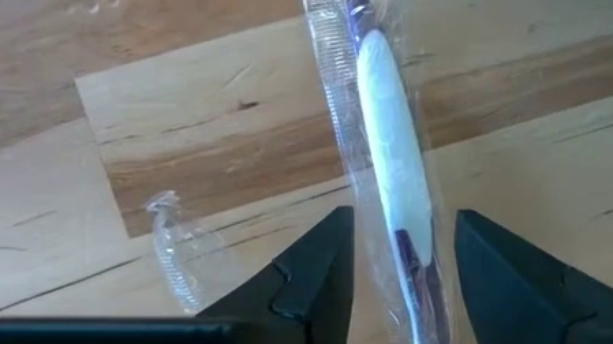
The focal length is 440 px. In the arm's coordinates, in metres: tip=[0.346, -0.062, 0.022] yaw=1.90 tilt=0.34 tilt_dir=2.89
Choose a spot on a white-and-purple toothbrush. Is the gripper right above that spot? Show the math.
White-and-purple toothbrush: at (391, 164)
Going straight down, the gripper lands at: (402, 230)
Gap right in the image ≈ -0.004 m
Gap up in the image ≈ 0.016 m
Image right, in the arm's axes = (cos(yaw), sin(yaw)) = (cos(1.90), sin(1.90)) = (-0.323, 0.946)
Image up, in the arm's axes = (-sin(yaw), cos(yaw)) = (-0.946, -0.323)
Move = gap right × image right + gap up × image up = -0.004 × (-0.323, 0.946) + 0.016 × (-0.946, -0.323) = (-0.014, -0.009) m
Target = tip + move = (0.346, -0.062) + (-0.014, -0.009) = (0.332, -0.071) m
Length of the move = √((-0.014)² + (-0.009)²) = 0.017 m
Lined up (within 0.02 m)? 0.017 < 0.02, so yes
